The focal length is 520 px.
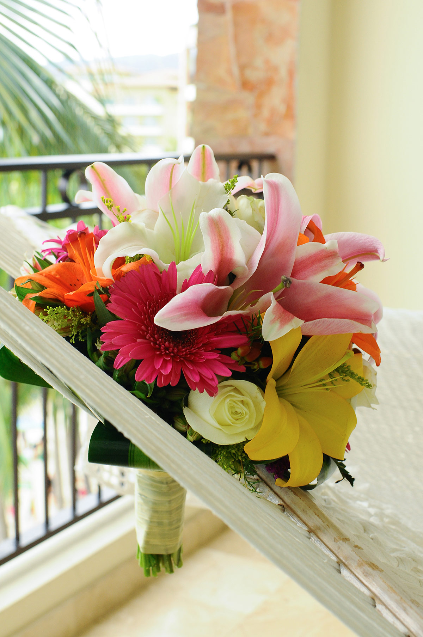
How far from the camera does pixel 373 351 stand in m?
0.50

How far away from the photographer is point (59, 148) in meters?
4.29

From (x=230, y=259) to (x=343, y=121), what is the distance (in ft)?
6.30

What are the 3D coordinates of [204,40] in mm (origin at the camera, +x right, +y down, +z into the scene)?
(-25, -1048, 1965)

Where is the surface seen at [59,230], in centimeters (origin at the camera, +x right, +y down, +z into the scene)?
(-24, -14, 81)

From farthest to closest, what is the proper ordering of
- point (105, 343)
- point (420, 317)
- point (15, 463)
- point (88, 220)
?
point (88, 220)
point (15, 463)
point (420, 317)
point (105, 343)

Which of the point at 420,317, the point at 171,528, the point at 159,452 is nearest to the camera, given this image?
the point at 159,452

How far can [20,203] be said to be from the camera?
486 centimetres

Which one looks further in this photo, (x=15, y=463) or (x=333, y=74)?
(x=333, y=74)

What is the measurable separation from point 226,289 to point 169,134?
17.2 m

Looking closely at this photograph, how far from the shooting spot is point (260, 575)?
1521 millimetres

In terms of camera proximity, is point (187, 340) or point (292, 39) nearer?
point (187, 340)

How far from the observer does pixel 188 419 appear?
0.43 meters

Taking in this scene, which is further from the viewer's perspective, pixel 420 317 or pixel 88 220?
pixel 88 220

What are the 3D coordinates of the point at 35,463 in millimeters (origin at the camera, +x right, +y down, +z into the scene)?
(-2885, 2372, 8547)

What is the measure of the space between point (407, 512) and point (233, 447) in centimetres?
52

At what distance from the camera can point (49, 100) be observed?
3.96 m

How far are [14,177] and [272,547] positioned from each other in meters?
5.45

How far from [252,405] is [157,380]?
8 centimetres

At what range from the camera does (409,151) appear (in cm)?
196

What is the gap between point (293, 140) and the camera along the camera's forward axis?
6.47 feet

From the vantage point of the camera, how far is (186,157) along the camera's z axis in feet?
5.63

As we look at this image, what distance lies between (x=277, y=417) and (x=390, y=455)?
586 millimetres
